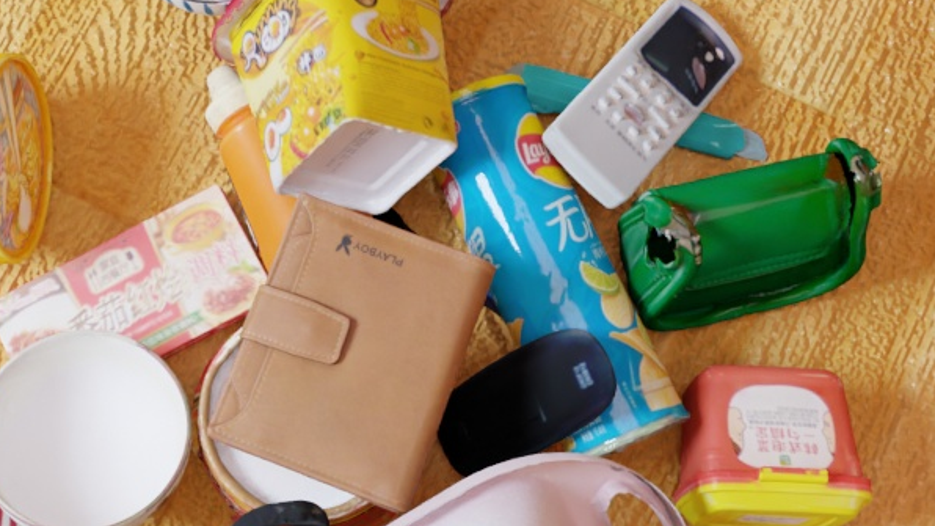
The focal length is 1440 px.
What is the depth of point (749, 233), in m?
0.743
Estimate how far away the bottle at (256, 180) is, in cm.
83.0
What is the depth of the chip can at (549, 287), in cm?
79.5
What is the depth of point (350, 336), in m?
0.694
